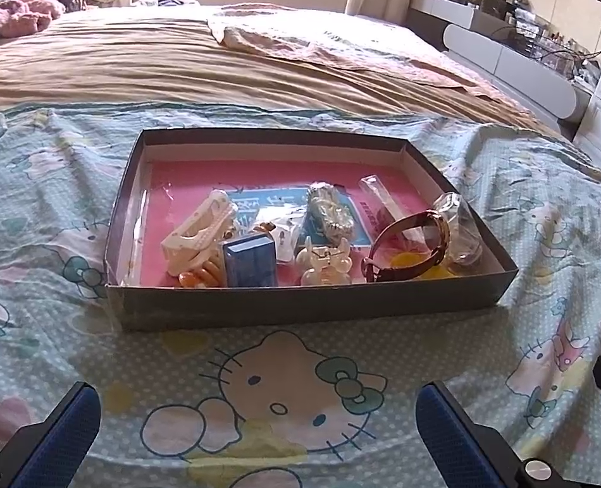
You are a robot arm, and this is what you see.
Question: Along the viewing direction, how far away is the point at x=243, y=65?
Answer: 70.6 cm

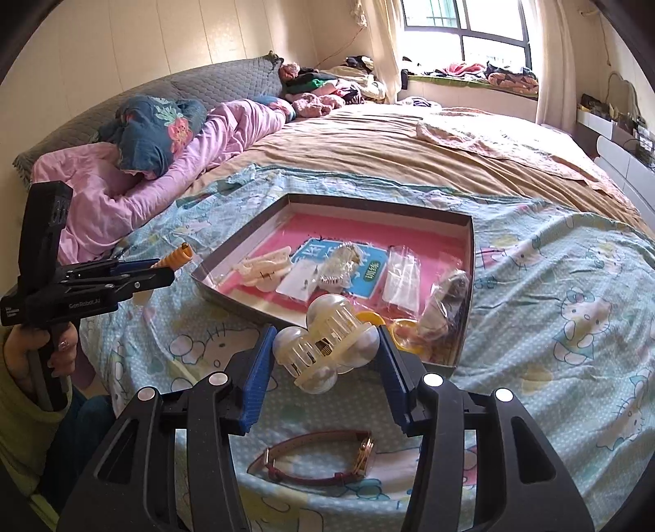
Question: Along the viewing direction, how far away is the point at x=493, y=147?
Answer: 56.2 cm

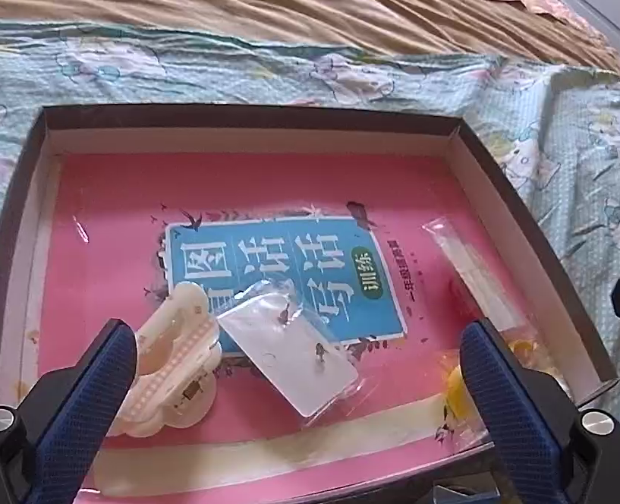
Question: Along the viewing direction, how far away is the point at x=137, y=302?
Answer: 22.1 cm

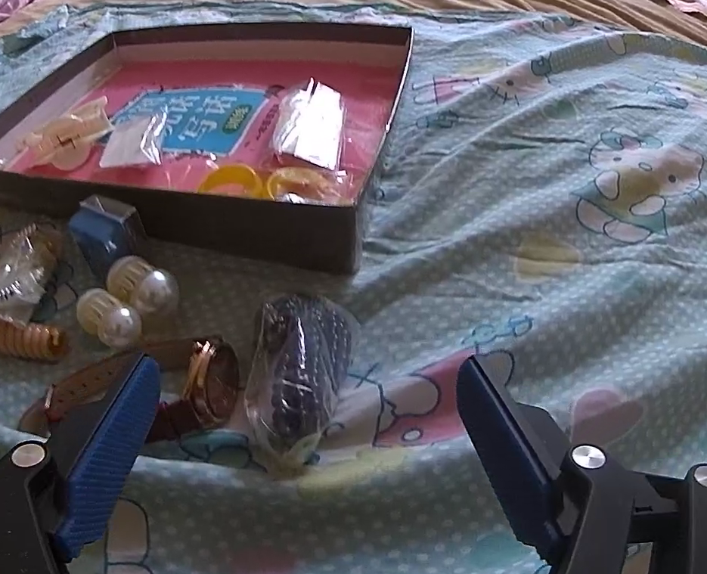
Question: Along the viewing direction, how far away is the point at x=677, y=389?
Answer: 16.0 cm

